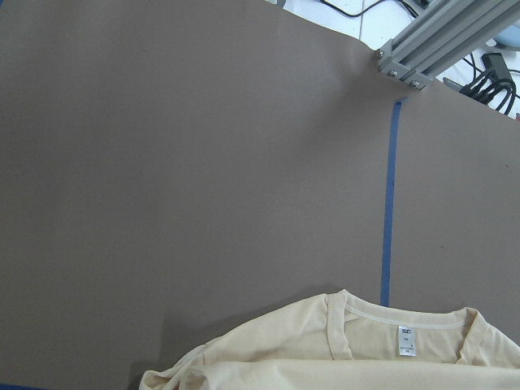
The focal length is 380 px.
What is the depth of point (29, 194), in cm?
27.6
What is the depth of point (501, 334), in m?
0.403
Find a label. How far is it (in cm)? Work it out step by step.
Pixel: (407, 333)
Edge pixels: (407, 327), (407, 355)
Span in pixels = 355 - 327 = 28 px
Physical span ≈ 2.5 cm
Distance = focal length * physical span / span in pixels = 380 * 2.5 / 28 = 33.9 cm
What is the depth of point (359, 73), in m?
0.435
